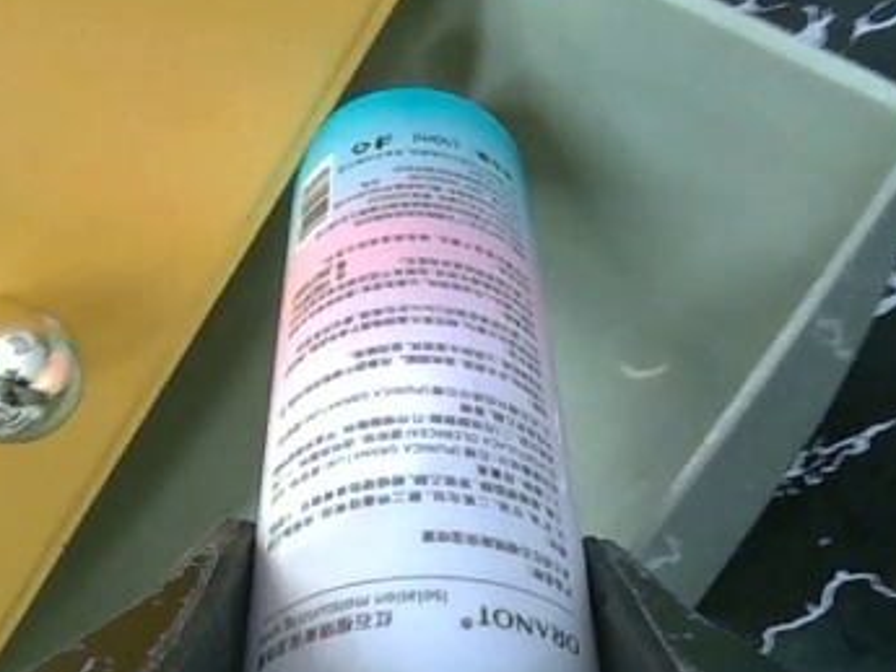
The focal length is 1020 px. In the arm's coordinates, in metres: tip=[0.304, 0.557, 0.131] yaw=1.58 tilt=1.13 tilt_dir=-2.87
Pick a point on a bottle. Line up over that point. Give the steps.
Bottle: pixel (419, 670)
Going straight down, the gripper lands at: (431, 566)
Offset right in the picture ≈ 0.020 m
Offset up in the picture ≈ -0.014 m
Picture right, in the arm's axes = (cos(yaw), sin(yaw)) = (cos(1.58), sin(1.58)) = (-0.009, 1.000)
Picture up, in the arm's axes = (-sin(yaw), cos(yaw)) = (-1.000, -0.009)
Move = offset right · picture right + offset up · picture up = 0.020 · (-0.009, 1.000) + (-0.014) · (-1.000, -0.009) = (0.014, 0.020) m
Goal = tip + move = (0.304, 0.557) + (0.014, 0.020) = (0.318, 0.577) m
Distance to move = √(0.014² + 0.020²) = 0.024 m
Lined up already (within 0.02 m)? 0.024 ≥ 0.02, so no
